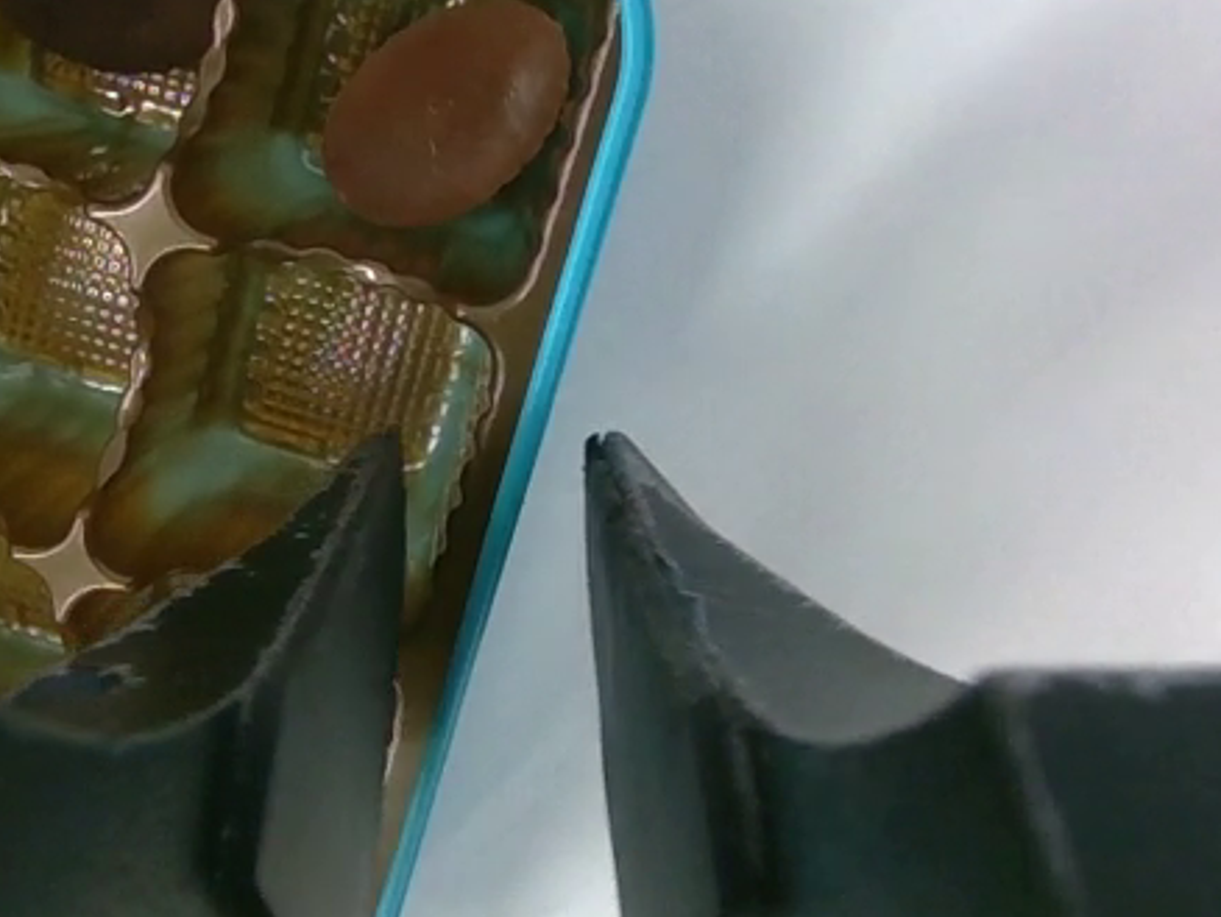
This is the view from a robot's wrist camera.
Q: I'm about to grab the chocolate at pixel (447, 104). How wide is it?
A: 2.3 cm
Q: how big is the chocolate at pixel (447, 104) lengthwise
A: 3.4 cm
Q: Find the distance between the chocolate at pixel (447, 104) and the camera.
A: 14.8 cm
